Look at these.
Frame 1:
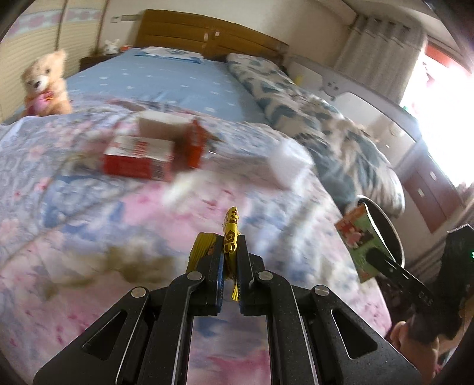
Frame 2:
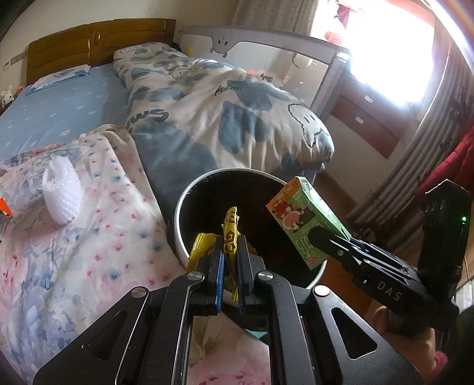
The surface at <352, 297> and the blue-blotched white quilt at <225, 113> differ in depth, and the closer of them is the blue-blotched white quilt at <225, 113>.
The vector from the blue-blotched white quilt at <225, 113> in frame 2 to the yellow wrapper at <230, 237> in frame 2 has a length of 13.2 inches.
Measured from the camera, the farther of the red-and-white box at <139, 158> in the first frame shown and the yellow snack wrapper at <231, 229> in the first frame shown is the red-and-white box.
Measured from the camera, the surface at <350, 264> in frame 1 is 8.4 inches away.
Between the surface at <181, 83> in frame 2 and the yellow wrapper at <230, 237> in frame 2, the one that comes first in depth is the yellow wrapper at <230, 237> in frame 2.
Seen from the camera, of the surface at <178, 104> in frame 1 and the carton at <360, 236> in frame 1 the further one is the surface at <178, 104> in frame 1.
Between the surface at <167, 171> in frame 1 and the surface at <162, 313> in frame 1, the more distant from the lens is the surface at <167, 171> in frame 1.
